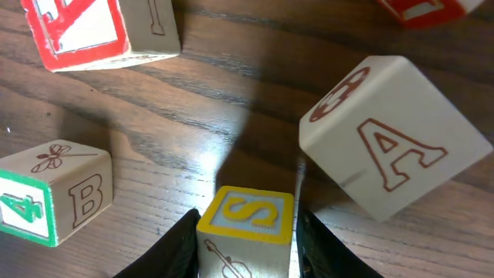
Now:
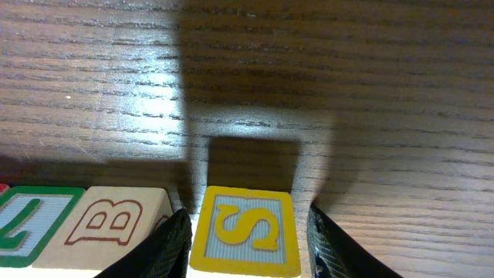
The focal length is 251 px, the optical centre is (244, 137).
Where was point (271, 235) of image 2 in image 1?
moved
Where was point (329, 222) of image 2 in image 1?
on the gripper
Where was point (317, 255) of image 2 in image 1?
on the gripper
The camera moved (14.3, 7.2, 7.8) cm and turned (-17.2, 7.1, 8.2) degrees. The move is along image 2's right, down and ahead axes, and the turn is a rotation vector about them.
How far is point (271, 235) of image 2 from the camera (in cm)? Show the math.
Match in image 1: it moved, so can't triangulate
Depth ~ 7.3 cm
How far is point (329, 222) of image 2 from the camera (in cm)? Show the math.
Match in image 1: it moves with the camera, so can't triangulate
Depth ~ 7.8 cm
